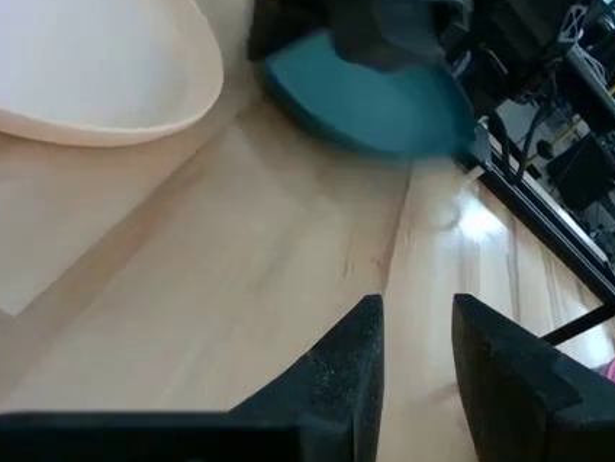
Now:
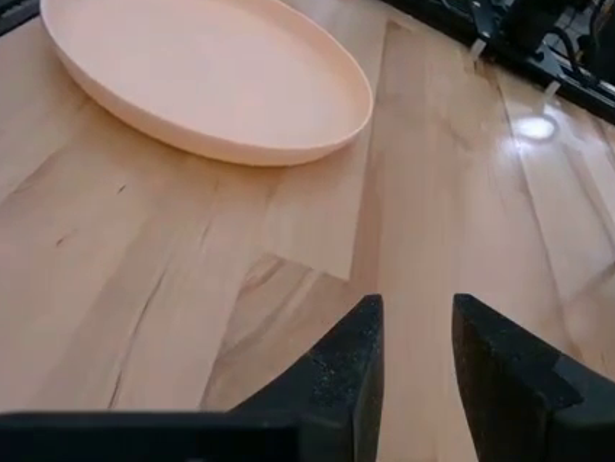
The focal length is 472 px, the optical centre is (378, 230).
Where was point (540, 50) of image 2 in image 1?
[475, 130]
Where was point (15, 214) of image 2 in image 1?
out of view
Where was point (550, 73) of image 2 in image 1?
[478, 158]
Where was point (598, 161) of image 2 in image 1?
[494, 260]
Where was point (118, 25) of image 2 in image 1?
out of view
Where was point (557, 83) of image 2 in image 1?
[482, 169]
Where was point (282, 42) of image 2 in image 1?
[150, 12]
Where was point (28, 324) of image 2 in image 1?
out of view
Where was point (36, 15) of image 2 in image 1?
out of view
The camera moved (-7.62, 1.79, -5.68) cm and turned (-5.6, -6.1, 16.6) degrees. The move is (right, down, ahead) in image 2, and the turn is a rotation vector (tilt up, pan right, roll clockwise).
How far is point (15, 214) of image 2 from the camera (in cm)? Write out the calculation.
Same point in image 1: out of view, so can't triangulate
Depth by eye ≈ 17.1 cm
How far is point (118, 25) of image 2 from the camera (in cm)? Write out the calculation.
Same point in image 1: out of view, so can't triangulate
Depth by eye ≈ 27.3 cm
